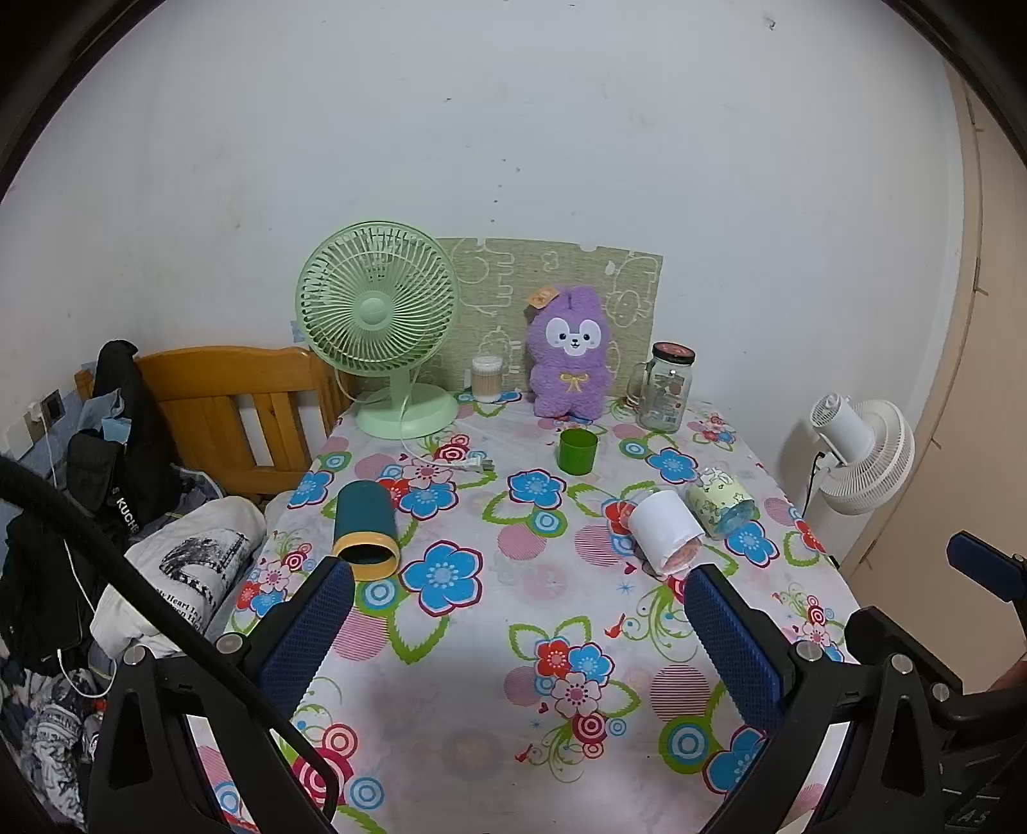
If the yellow-green cartoon wrap at (719, 507) were shoved to the left across the picture, would it head toward the middle or the edge? The middle
To centre the dark lid at (673, 351) in a zoomed-in view, which direction should the image itself be dragged, left or right? Left
Which side, right or left, should the arm veer to avoid clipping the dark lid at (673, 351)? Left
With only the camera's flash lighting them and equally reflective surfaces, which should I tell someone will look brighter, the white paper sleeve at (665, 532) or the dark lid at (673, 351)? The white paper sleeve
Would the yellow-green cartoon wrap at (719, 507) have to move rightward in the picture to reach its centre? No
Which way would a fan aimed from the mint-green desk fan at (379, 320) at the small dark green plastic cup at (576, 451) push the air, left or right as seen by the camera? Right
